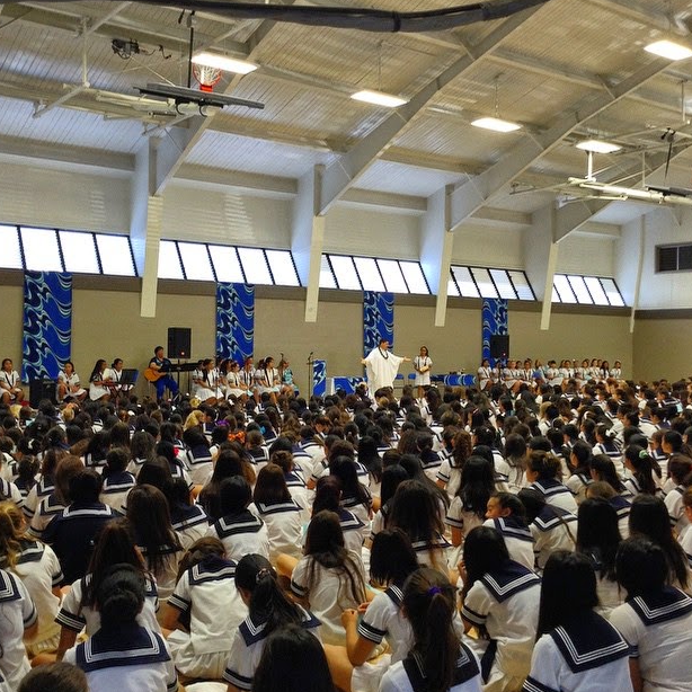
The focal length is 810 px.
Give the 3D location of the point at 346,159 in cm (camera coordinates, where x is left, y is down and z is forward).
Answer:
(-1, -428, 1848)

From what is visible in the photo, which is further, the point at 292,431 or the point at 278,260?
the point at 278,260

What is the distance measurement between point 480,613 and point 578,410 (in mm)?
8018

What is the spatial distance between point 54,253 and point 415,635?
54.2 ft

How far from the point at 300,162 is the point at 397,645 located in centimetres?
1687

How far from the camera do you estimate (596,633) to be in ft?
9.42

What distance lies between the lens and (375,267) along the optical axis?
22184 millimetres

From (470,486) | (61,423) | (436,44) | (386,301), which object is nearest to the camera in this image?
(470,486)

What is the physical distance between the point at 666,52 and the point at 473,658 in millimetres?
12037

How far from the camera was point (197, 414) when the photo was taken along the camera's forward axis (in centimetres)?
976

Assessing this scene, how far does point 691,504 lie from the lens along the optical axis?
456 cm

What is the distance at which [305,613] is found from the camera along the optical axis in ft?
10.5

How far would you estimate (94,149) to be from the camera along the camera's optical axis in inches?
679

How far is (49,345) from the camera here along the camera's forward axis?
1688cm

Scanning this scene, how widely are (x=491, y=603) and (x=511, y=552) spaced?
30.5 inches

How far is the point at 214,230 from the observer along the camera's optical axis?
19.7 metres

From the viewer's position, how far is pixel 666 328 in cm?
2537

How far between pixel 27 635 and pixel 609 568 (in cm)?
276

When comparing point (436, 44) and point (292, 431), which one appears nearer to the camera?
point (292, 431)

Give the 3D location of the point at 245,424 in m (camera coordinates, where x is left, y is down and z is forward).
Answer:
(1.24, 0.96, 9.92)

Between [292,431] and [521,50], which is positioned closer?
[292,431]

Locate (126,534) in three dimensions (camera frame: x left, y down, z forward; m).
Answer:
(0.96, 0.82, 3.51)

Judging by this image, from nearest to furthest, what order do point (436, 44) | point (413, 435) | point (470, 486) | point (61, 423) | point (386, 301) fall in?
1. point (470, 486)
2. point (413, 435)
3. point (61, 423)
4. point (436, 44)
5. point (386, 301)
